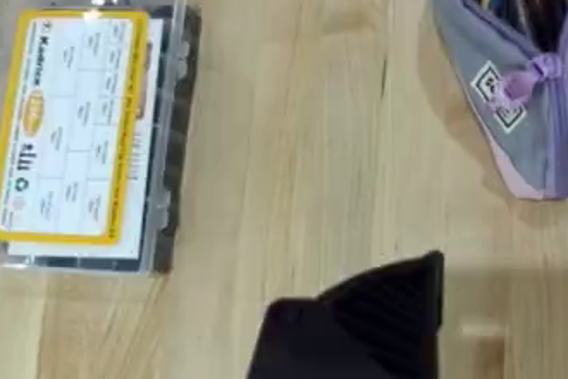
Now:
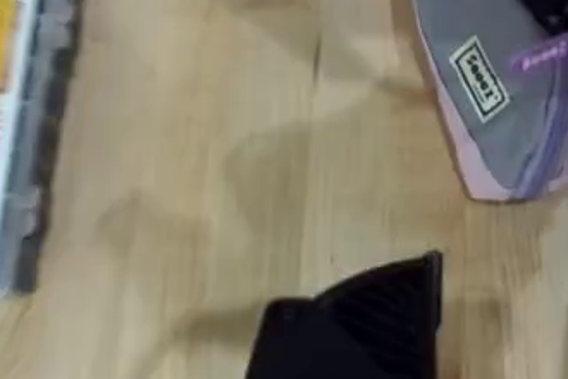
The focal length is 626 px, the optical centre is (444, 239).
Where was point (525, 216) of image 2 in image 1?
[565, 209]
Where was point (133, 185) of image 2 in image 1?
[239, 187]
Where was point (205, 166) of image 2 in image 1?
[294, 170]
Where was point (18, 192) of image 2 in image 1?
[154, 196]
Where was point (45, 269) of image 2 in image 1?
[177, 254]
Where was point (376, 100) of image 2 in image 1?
[433, 109]
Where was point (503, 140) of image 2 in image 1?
[527, 147]
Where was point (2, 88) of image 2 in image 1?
[140, 115]
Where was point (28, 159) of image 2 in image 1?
[161, 170]
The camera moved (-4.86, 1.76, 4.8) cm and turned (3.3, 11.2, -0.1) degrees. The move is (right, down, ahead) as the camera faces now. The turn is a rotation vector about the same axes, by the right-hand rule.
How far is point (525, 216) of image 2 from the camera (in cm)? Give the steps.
Match in image 1: (565, 209)
Lens distortion: small
With the camera's turn undone = (565, 209) rotated by (-3.3, -11.2, 0.1) degrees = (441, 246)
Parallax in x = 441 − 525 = -84 px
Pixels from centre = 441 − 444 = -3 px
Depth = (focal length × move right − pixels from centre × move ahead) ÷ parallax = (626 × (-4.86) − (-3) × 4.8) ÷ (-84) = (-3042.36 − (-14.4)) ÷ (-84) = -3027.96 ÷ (-84) = 36.0 cm
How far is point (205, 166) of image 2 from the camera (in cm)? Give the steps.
Match in image 1: (294, 170)
Lens distortion: small
With the camera's turn undone = (294, 170) rotated by (-3.3, -11.2, 0.1) degrees = (158, 202)
Parallax in x = 158 − 205 = -47 px
Pixels from centre = 158 − 444 = -286 px
Depth = (focal length × move right − pixels from centre × move ahead) ÷ parallax = (626 × (-4.86) − (-286) × 4.8) ÷ (-47) = (-3042.36 − (-1372.8)) ÷ (-47) = -1669.56 ÷ (-47) = 35.5 cm
